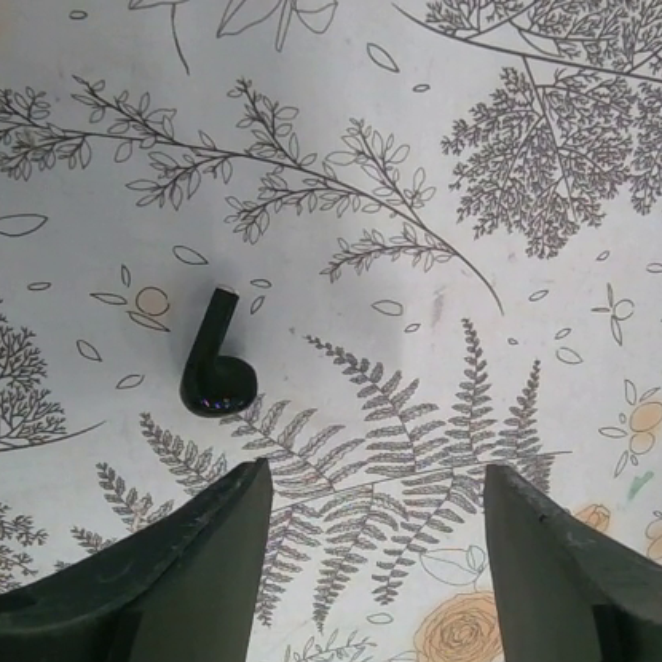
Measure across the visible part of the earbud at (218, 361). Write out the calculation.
Real span ≈ 3.2 cm
Edge pixels: (218, 287), (218, 415)
Span in pixels = 415 - 287 = 128 px
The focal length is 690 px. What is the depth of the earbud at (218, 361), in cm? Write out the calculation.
Distance = focal length · real span / span in pixels = 690 · 3.2 / 128 = 17.2 cm
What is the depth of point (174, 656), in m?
0.079
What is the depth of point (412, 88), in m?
0.157
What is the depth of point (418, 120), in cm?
16.1
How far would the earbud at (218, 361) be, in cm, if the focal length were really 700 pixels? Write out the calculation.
Distance = focal length · real span / span in pixels = 700 · 3.2 / 128 = 17.5 cm
